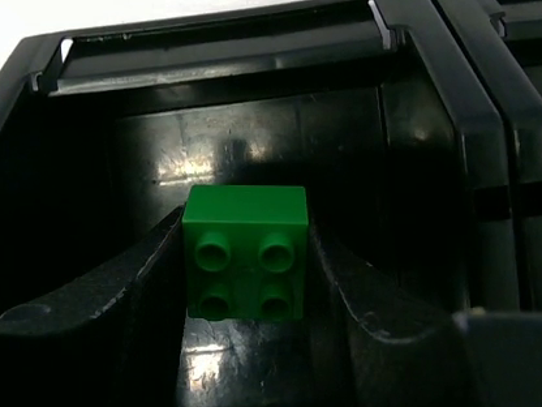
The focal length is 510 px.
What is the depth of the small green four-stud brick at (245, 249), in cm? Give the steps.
Real size ≈ 3.6 cm
Edge pixels: (245, 185), (245, 318)
Size in pixels = 318 - 185 = 133 px
Depth = focal length × real size / size in pixels = 510 × 3.6 / 133 = 13.8 cm
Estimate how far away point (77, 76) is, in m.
0.140
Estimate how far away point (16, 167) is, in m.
0.125
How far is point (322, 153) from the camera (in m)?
0.177
